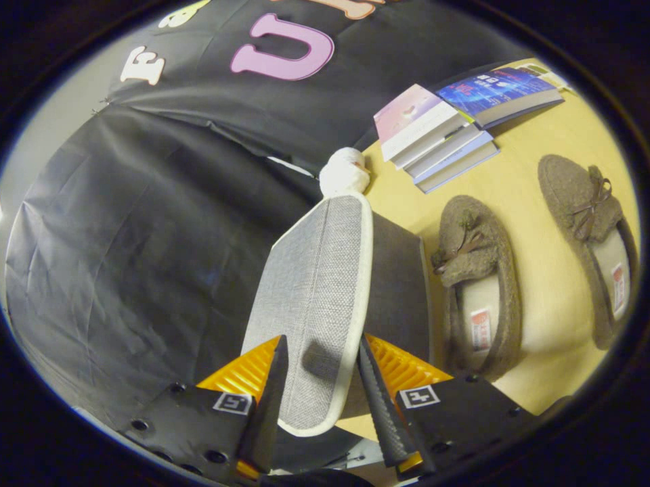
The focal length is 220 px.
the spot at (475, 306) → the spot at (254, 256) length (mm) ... 631
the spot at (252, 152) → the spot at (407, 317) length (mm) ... 877
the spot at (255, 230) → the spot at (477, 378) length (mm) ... 737
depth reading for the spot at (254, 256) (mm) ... 691
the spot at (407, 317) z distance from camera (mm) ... 216
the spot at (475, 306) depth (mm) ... 210
